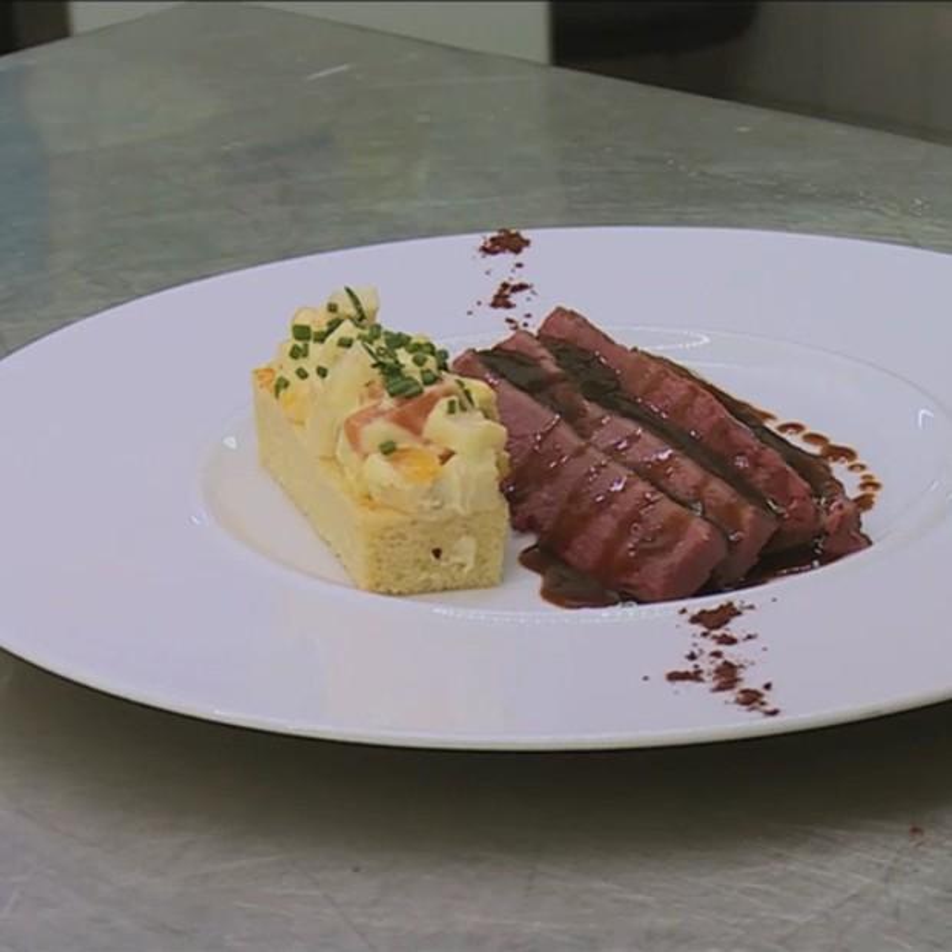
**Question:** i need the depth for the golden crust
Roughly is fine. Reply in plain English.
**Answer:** Looking through the camera, the golden crust is about 781 mm away.

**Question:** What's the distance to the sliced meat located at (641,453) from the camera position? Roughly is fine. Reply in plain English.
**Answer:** In camera coordinates, the sliced meat located at (641,453) has a depth of 823 mm.

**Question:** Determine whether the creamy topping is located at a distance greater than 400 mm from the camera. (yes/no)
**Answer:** yes

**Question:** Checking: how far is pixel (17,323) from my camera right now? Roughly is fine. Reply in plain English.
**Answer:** Relative to the camera, pixel (17,323) sits at a depth of 1053 mm.

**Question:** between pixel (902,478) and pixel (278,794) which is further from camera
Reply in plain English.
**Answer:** Given pixel (902,478) and pixel (278,794), the farther one from the lens is pixel (902,478).

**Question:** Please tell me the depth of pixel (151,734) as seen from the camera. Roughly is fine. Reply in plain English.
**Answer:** Pixel (151,734) lies at roughly 749 mm from the camera.

